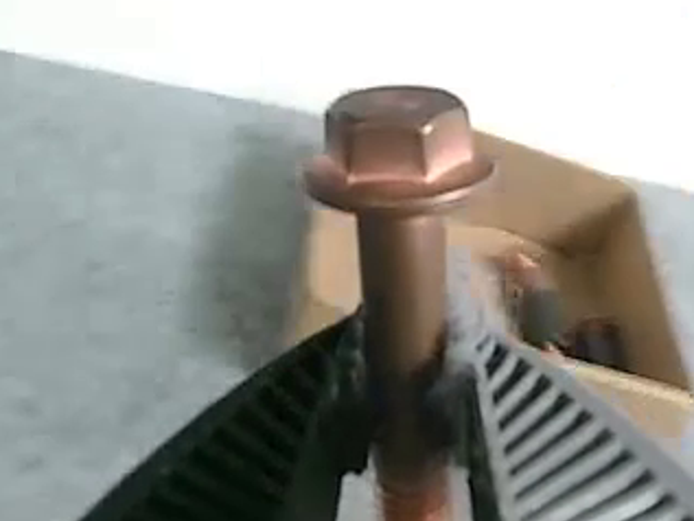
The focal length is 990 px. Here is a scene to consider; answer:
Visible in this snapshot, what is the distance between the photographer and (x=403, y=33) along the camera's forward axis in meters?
0.500

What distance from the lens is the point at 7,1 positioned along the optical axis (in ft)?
1.512

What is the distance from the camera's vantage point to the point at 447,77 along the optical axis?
1.710 ft

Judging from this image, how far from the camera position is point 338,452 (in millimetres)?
113

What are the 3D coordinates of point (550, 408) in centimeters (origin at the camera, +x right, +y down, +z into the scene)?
(2.2, 1.6, 10.6)

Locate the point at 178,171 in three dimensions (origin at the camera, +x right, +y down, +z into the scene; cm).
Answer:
(-7.5, -4.0, 44.8)

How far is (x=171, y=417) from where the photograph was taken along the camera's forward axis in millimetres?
344

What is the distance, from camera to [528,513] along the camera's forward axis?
0.305 ft

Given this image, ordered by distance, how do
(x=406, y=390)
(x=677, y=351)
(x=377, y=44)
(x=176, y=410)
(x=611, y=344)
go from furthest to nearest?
(x=377, y=44)
(x=611, y=344)
(x=677, y=351)
(x=176, y=410)
(x=406, y=390)

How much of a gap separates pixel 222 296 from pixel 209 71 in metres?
0.152

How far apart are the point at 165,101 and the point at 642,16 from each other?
25.3cm

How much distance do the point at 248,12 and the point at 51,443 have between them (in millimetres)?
243

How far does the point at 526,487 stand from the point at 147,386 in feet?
0.883

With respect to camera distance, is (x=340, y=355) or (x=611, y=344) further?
(x=611, y=344)

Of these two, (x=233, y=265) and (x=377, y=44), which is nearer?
(x=233, y=265)

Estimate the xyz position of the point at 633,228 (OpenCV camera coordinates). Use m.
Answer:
(0.137, -0.015, 0.461)

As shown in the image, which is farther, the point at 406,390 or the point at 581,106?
the point at 581,106

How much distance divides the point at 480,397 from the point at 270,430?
23 mm

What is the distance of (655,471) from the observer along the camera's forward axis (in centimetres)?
9.6

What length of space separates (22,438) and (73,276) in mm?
77

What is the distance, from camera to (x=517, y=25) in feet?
1.657

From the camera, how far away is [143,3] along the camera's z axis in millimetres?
471

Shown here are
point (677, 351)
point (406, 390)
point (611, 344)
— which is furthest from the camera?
point (611, 344)
